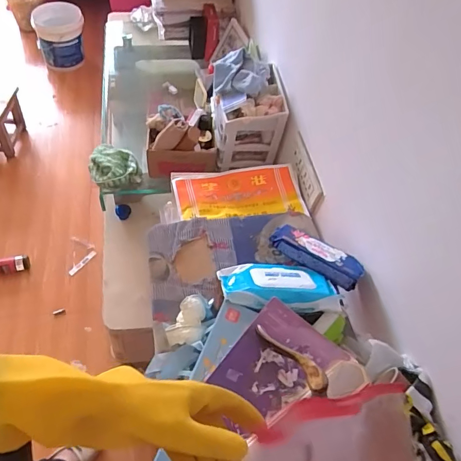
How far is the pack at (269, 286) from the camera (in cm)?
65.4
